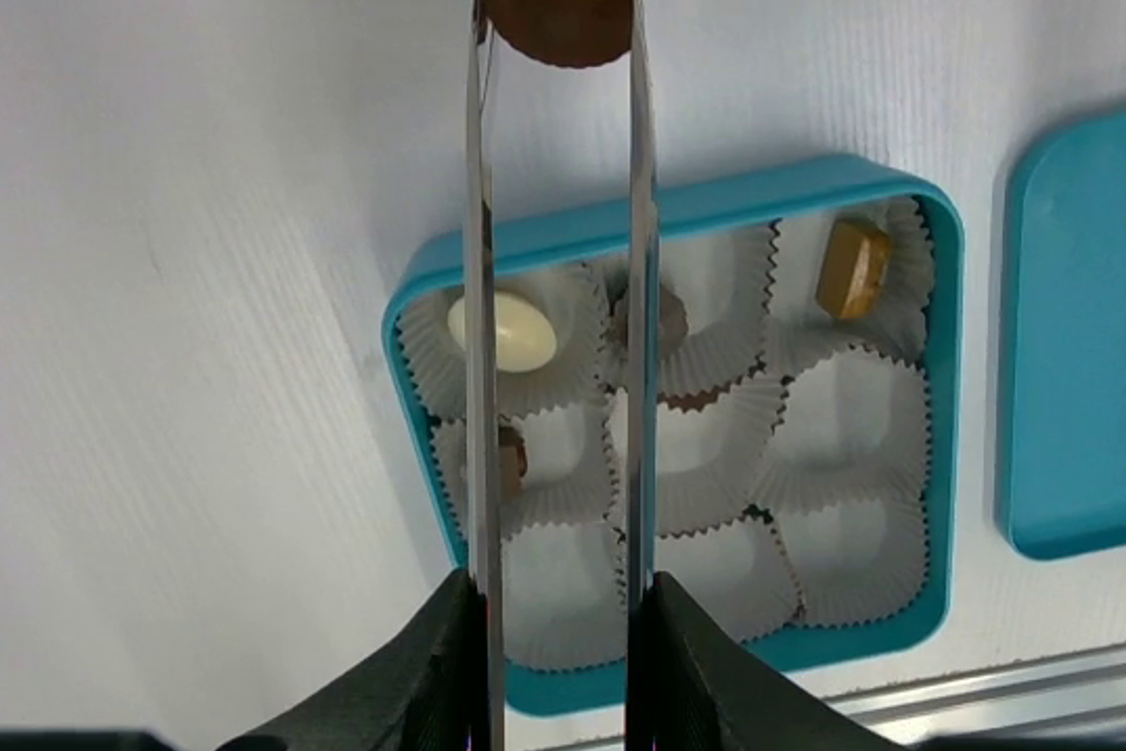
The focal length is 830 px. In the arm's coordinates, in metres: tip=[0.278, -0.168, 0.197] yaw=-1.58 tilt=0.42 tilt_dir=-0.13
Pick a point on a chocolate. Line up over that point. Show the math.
Chocolate: pixel (557, 24)
Spot straight below the gripper: (539, 336)
Error right in the image ~ 0.003 m
Error up in the image ~ 0.094 m
Image right, in the arm's axes = (cos(yaw), sin(yaw)) = (cos(-1.58), sin(-1.58)) = (-0.009, -1.000)
Image up, in the arm's axes = (-sin(yaw), cos(yaw)) = (1.000, -0.009)
Move = error right * image right + error up * image up = 0.003 * (-0.009, -1.000) + 0.094 * (1.000, -0.009) = (0.094, -0.004) m
Target = tip + move = (0.278, -0.168) + (0.094, -0.004) = (0.372, -0.172) m
Distance to move = sqrt(0.094**2 + (-0.004)**2) = 0.094 m
Lined up to begin with (within 0.02 m)? 0.094 >= 0.02, so no
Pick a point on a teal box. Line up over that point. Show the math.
Teal box: pixel (756, 197)
Spot straight below the gripper: (539, 336)
Error right in the image ~ 0.067 m
Error up in the image ~ 0.051 m
Image right, in the arm's axes = (cos(yaw), sin(yaw)) = (cos(-1.58), sin(-1.58)) = (-0.009, -1.000)
Image up, in the arm's axes = (-sin(yaw), cos(yaw)) = (1.000, -0.009)
Move = error right * image right + error up * image up = 0.067 * (-0.009, -1.000) + 0.051 * (1.000, -0.009) = (0.050, -0.067) m
Target = tip + move = (0.278, -0.168) + (0.050, -0.067) = (0.328, -0.235) m
Distance to move = sqrt(0.050**2 + (-0.067)**2) = 0.084 m
Lined up to begin with (within 0.02 m)? 0.084 >= 0.02, so no
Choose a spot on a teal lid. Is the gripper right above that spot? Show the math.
Teal lid: pixel (1124, 302)
Spot straight below the gripper: (539, 336)
Error right in the image ~ 0.232 m
Error up in the image ~ 0.007 m
Image right, in the arm's axes = (cos(yaw), sin(yaw)) = (cos(-1.58), sin(-1.58)) = (-0.009, -1.000)
Image up, in the arm's axes = (-sin(yaw), cos(yaw)) = (1.000, -0.009)
Move = error right * image right + error up * image up = 0.232 * (-0.009, -1.000) + 0.007 * (1.000, -0.009) = (0.005, -0.232) m
Target = tip + move = (0.278, -0.168) + (0.005, -0.232) = (0.283, -0.400) m
Distance to move = sqrt(0.005**2 + (-0.232)**2) = 0.232 m
Lined up (within 0.02 m)? 0.232 >= 0.02, so no
